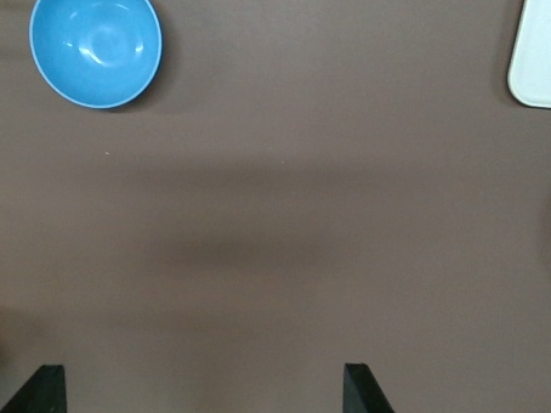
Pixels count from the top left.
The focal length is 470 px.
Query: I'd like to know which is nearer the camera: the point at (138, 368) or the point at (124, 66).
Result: point at (124, 66)
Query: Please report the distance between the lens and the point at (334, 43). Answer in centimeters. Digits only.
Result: 51.0
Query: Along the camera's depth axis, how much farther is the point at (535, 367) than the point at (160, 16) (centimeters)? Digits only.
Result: 14.3
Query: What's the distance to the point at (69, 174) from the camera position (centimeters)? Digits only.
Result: 53.8
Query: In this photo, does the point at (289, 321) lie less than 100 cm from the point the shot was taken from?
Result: Yes.
